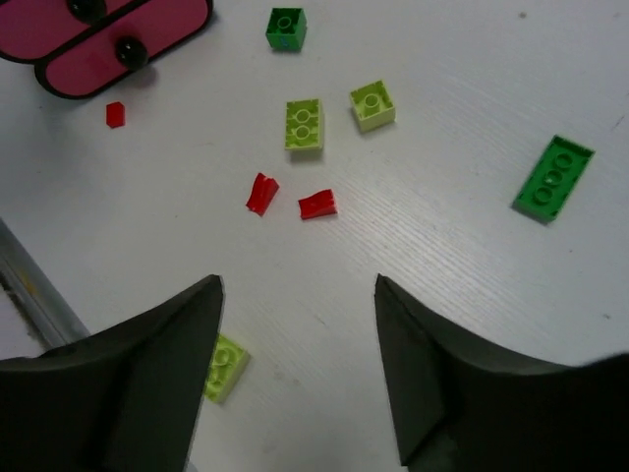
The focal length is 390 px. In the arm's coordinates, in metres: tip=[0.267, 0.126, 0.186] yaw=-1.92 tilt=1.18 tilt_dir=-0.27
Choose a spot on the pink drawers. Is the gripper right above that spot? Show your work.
Pink drawers: pixel (84, 71)
Going straight down, the gripper lands at: (346, 321)
Gap right in the picture ≈ -0.262 m
Gap up in the picture ≈ 0.249 m
Picture right, in the arm's axes = (cos(yaw), sin(yaw)) = (cos(-1.92), sin(-1.92)) = (-0.342, -0.940)
Picture up, in the arm's axes = (-sin(yaw), cos(yaw)) = (0.940, -0.342)
Move = gap right * picture right + gap up * picture up = -0.262 * (-0.342, -0.940) + 0.249 * (0.940, -0.342) = (0.324, 0.161) m
Goal = tip + move = (0.267, 0.126) + (0.324, 0.161) = (0.591, 0.287) m
Distance to move = sqrt(0.324^2 + 0.161^2) = 0.362 m
Lined up (within 0.02 m)? 0.362 >= 0.02, so no
